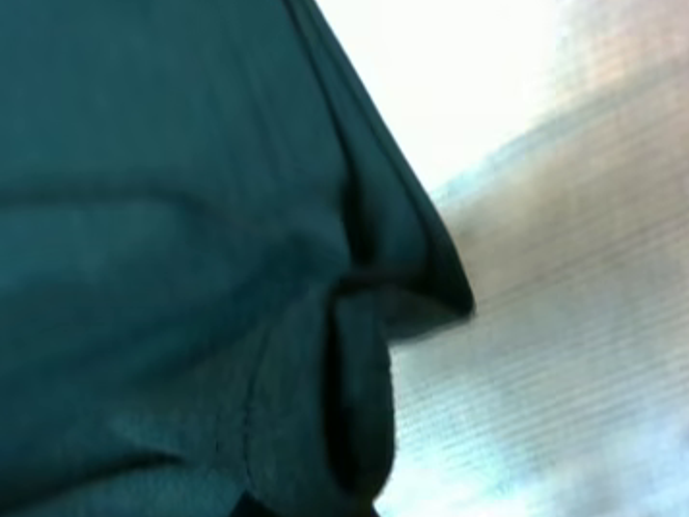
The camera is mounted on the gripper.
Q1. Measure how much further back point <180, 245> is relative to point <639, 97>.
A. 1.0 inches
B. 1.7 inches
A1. A. 1.0 inches

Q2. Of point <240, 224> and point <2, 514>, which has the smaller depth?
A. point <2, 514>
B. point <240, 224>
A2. B. point <240, 224>

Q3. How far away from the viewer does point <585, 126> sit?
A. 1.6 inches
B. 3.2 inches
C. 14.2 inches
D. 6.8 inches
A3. D. 6.8 inches

